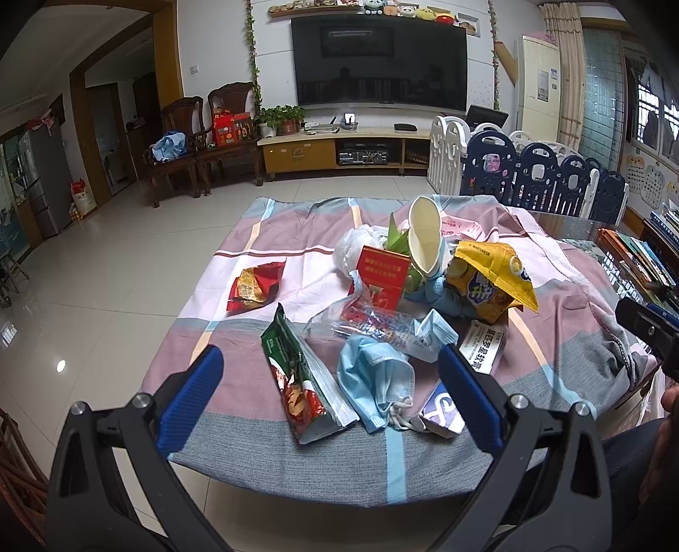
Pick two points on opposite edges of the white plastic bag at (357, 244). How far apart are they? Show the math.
Physical span ≈ 8.7 cm
Edge pixels: (334, 265), (379, 226)
Span in the image = √((379 − 334)² + (265 − 226)²) = 60 px
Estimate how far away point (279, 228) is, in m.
0.494
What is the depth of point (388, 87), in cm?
196.9
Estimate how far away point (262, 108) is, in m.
2.137
